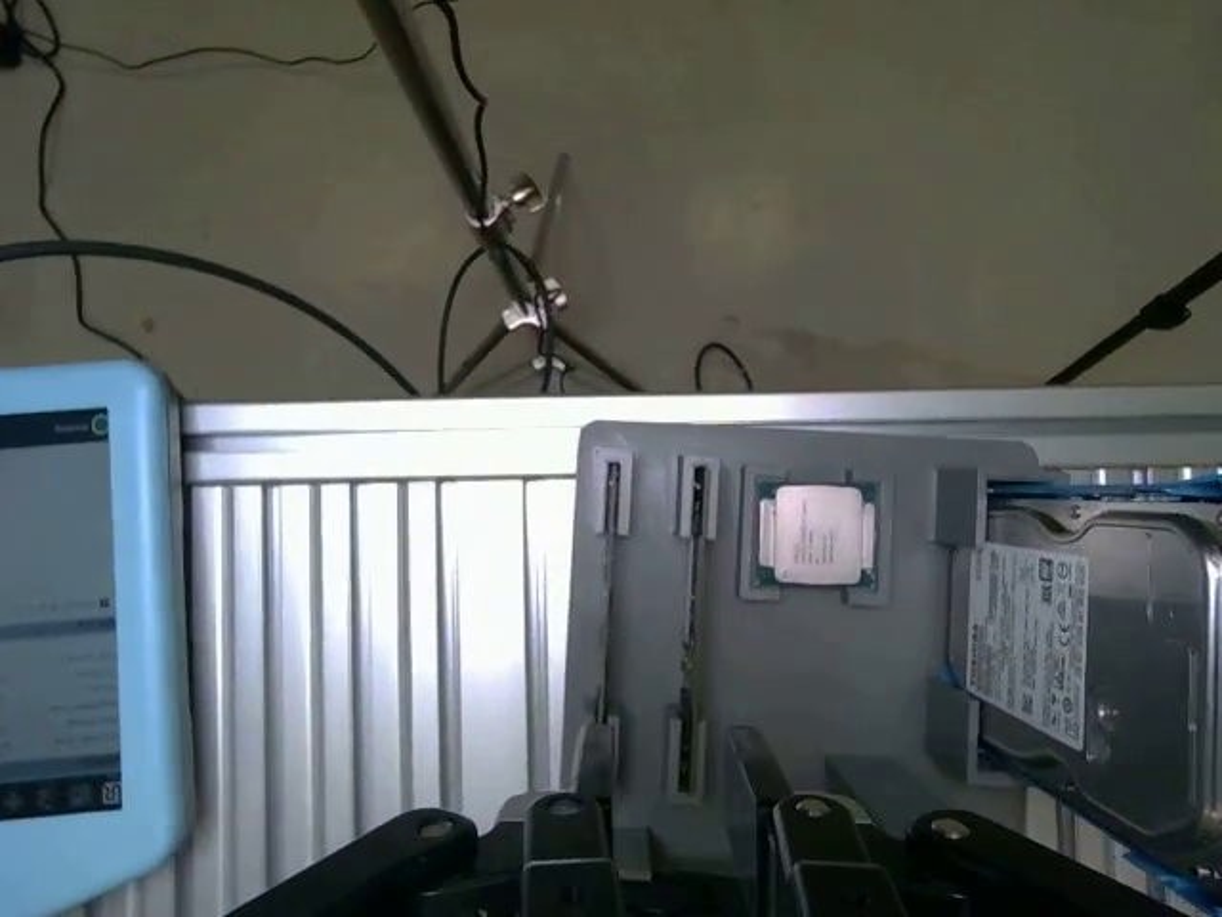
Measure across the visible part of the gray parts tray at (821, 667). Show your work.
Real size ≈ 16.7 cm
Edges: (570, 638), (944, 658)
Size in pixels = √((944 - 570)² + (658 - 638)²) = 375 px
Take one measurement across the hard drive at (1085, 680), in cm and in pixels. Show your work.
Real size ≈ 9.9 cm
Edges: (1085, 503), (1085, 816)
Size in pixels = 816 - 503 = 313 px
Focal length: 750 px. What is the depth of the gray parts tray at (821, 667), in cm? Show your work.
Distance from the camera = focal length × real size / size in pixels = 750 × 16.7 / 375 = 33.4 cm
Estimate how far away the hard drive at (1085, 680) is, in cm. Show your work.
Distance from the camera = focal length × real size / size in pixels = 750 × 9.9 / 313 = 23.7 cm
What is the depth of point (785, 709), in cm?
33.1
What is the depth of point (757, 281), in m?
1.212
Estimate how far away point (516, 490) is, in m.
0.345
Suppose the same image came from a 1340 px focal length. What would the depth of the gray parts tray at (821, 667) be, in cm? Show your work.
Distance from the camera = focal length × real size / size in pixels = 1340 × 16.7 / 375 = 59.7 cm
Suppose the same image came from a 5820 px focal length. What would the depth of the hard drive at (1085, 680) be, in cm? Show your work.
Distance from the camera = focal length × real size / size in pixels = 5820 × 9.9 / 313 = 184.1 cm
